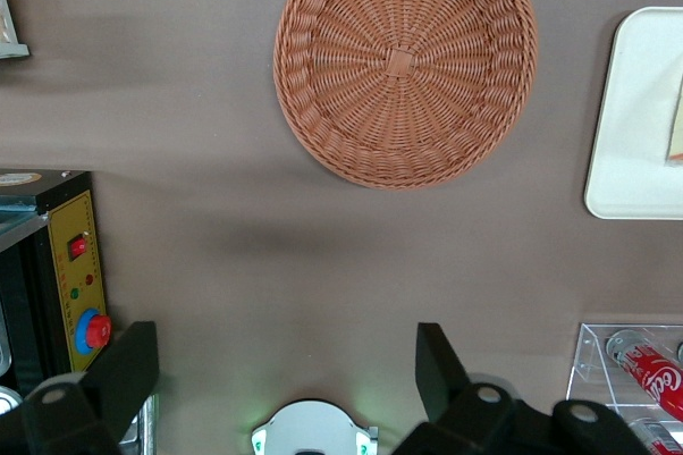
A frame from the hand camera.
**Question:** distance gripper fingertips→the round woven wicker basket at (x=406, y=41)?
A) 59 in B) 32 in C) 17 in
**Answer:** C

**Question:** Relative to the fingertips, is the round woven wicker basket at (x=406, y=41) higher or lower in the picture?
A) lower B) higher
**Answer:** B

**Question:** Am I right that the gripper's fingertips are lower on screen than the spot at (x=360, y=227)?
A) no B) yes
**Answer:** B

